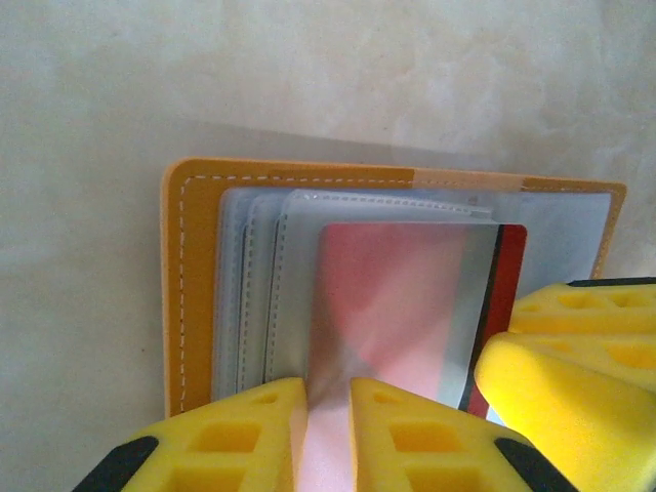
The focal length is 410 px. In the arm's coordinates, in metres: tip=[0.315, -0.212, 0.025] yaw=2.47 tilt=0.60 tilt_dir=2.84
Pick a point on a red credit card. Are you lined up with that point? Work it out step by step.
Red credit card: pixel (511, 269)
Where the gripper would land, going straight down: (320, 392)
Offset right in the image ≈ 0.046 m
Offset up in the image ≈ 0.027 m
Image right, in the arm's axes = (cos(yaw), sin(yaw)) = (cos(2.47), sin(2.47)) = (-0.783, 0.622)
Image up, in the arm's axes = (-sin(yaw), cos(yaw)) = (-0.622, -0.783)
Move = offset right × image right + offset up × image up = 0.046 × (-0.783, 0.622) + 0.027 × (-0.622, -0.783) = (-0.053, 0.007) m
Goal = tip + move = (0.315, -0.212) + (-0.053, 0.007) = (0.262, -0.205) m
Length of the move = √((-0.053)² + 0.007²) = 0.053 m
Lined up (within 0.02 m)? 0.053 ≥ 0.02, so no
